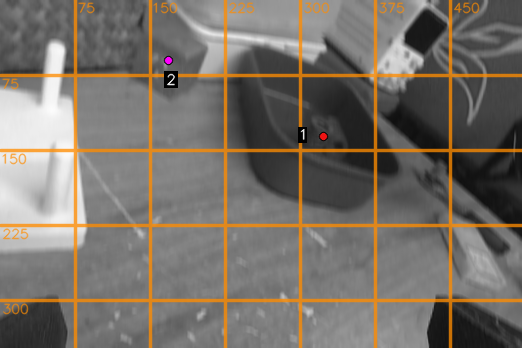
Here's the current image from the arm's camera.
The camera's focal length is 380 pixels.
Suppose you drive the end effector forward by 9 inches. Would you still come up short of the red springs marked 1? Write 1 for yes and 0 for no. 1
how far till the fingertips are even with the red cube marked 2 Estimated 14.3 inches.
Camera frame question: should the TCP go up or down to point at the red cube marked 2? Go up to aim at the red cube marked 2.
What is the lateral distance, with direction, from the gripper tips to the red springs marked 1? 3.4 inches right, roughly.
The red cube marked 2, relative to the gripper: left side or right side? The red cube marked 2? left.
